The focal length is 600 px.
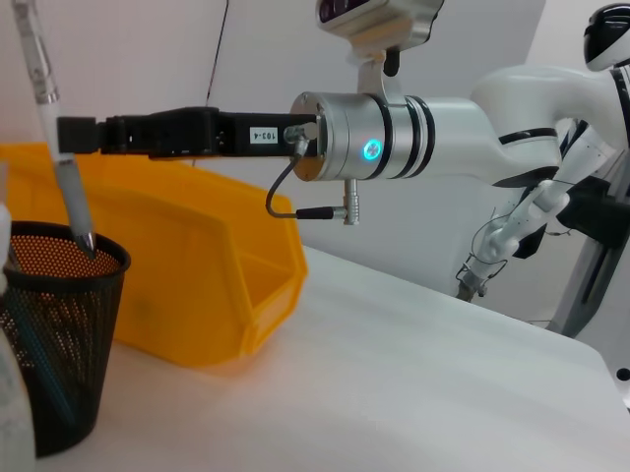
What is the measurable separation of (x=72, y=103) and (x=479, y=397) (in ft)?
1.53

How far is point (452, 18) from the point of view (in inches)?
29.67

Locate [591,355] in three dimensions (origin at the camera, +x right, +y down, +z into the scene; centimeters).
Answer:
(32.7, 13.5, 70.1)

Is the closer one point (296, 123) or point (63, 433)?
point (63, 433)

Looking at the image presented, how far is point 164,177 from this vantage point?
533 millimetres

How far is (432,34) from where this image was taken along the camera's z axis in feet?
2.51

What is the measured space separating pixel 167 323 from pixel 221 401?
6.7cm

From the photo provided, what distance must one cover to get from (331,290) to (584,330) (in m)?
1.45

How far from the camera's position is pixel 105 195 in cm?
40.7

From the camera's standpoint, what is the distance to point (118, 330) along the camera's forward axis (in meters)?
0.43

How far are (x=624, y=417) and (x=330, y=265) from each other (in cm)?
36.0

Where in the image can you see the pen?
(60,167)

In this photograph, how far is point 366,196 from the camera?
2.700 ft

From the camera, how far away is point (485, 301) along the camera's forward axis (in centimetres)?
246.1

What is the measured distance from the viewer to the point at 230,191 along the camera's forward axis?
1.704ft

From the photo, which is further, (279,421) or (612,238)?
(612,238)

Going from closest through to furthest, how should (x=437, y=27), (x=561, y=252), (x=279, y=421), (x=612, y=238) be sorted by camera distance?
1. (x=279, y=421)
2. (x=437, y=27)
3. (x=612, y=238)
4. (x=561, y=252)

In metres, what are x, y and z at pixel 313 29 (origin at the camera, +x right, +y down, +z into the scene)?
(0.007, -0.278, 0.802)
